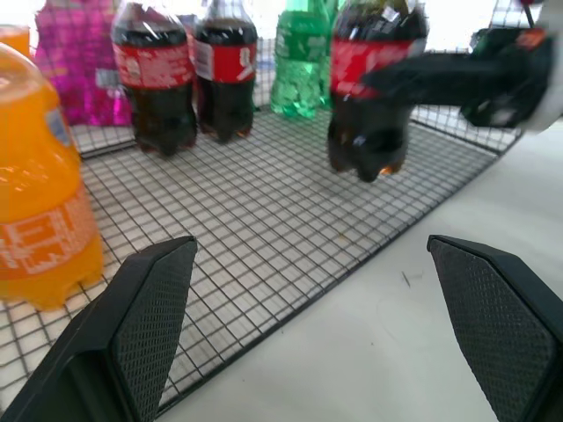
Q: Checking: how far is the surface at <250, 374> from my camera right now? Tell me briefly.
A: The depth is 174mm.
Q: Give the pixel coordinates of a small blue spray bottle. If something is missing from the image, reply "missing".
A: missing
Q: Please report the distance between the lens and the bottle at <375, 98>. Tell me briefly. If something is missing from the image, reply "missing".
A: Maybe 209mm.
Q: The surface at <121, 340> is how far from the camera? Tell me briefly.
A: Looks like 60mm.
